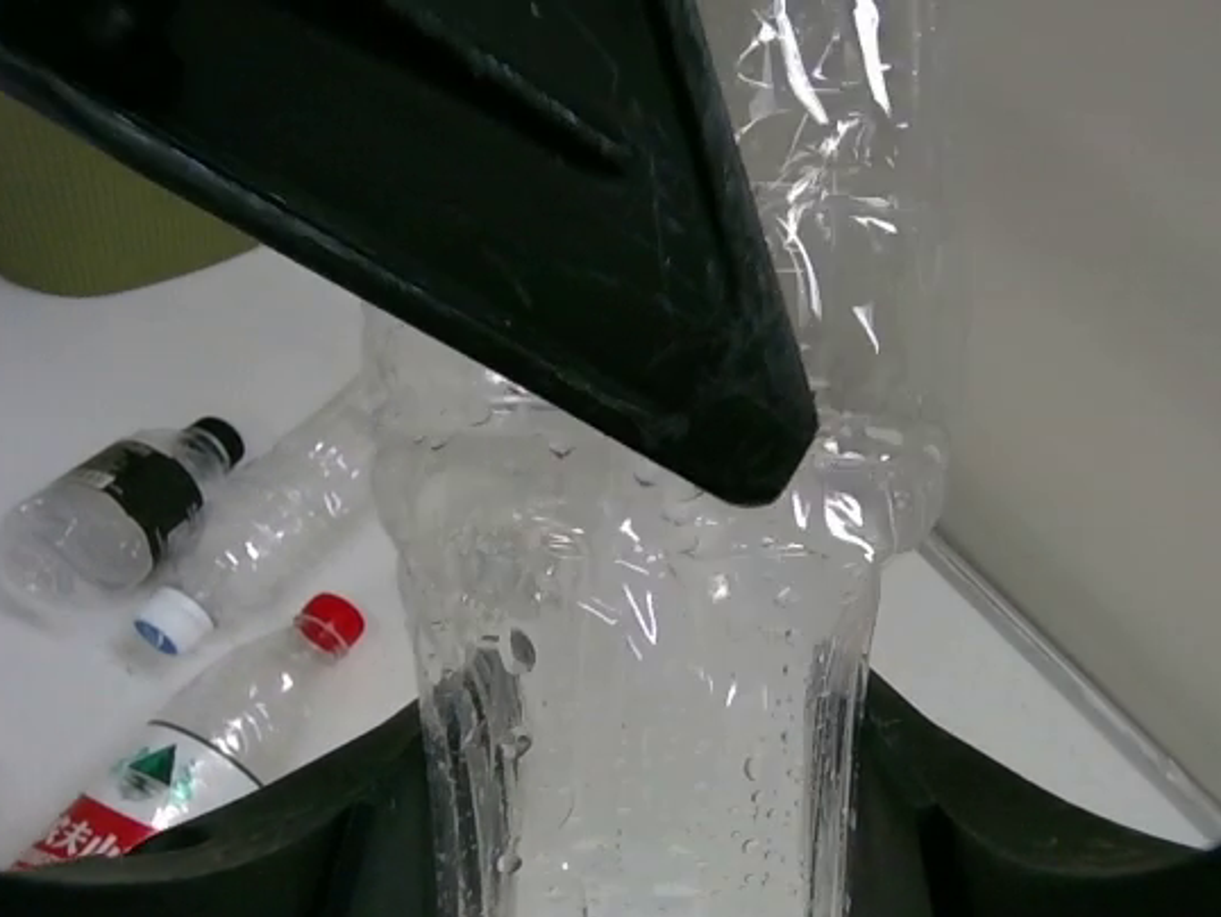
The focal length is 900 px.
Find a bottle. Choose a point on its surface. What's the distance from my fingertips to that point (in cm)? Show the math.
Where the fingertips would meet: at (667, 667), depth ≈ 14.9 cm
Bottle: at (87, 539), depth ≈ 42.7 cm
Forward = object depth - fingertip depth = 42.7 - 14.9 = 27.8 cm
Right of the fingertips ≈ -28.9 cm
Down from the fingertips ≈ -2.5 cm
Straight-line distance = sqrt(forward^2 + right^2 + down^2) = sqrt(27.8^2 + (-28.9)^2 + (-2.5)^2) = 40.2 cm
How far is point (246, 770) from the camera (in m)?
0.388
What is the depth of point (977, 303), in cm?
64.0
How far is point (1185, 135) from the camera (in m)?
0.509
